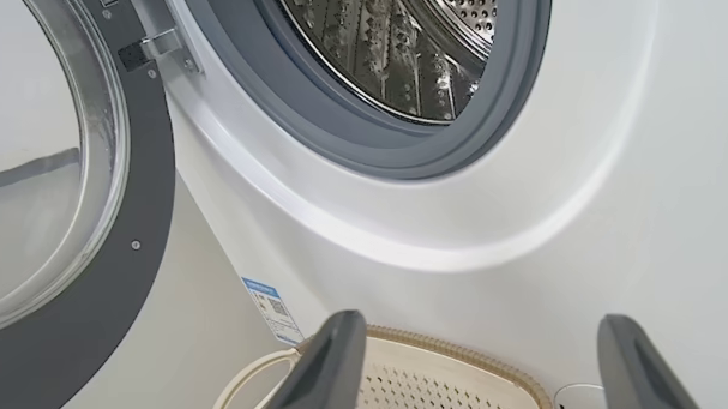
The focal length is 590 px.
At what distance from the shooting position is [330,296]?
0.614 meters

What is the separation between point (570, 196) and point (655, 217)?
5.6 cm

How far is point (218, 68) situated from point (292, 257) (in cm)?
19.6

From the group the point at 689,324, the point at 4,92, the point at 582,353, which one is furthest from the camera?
the point at 4,92

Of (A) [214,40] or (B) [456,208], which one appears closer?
(B) [456,208]

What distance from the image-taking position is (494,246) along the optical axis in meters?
0.431

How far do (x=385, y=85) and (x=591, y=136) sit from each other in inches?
10.48

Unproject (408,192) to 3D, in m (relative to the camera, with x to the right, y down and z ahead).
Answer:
(0.037, -0.008, 0.473)

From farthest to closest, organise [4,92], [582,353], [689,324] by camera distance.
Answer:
[4,92], [582,353], [689,324]

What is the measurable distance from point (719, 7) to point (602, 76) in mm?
75

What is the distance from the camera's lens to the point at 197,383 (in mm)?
776

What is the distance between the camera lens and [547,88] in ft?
1.105

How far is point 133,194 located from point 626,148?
399 mm

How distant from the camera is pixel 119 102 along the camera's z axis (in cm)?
52.0

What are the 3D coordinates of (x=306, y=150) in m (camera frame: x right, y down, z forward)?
(-0.047, -0.045, 0.526)

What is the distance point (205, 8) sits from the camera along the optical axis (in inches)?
19.52

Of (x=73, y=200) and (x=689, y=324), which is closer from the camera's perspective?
(x=689, y=324)

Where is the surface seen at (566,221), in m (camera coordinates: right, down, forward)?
(0.128, 0.011, 0.360)

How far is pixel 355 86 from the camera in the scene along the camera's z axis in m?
0.545

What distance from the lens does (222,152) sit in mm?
577

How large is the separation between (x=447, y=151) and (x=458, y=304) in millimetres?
138

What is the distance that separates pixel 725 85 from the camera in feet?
0.829
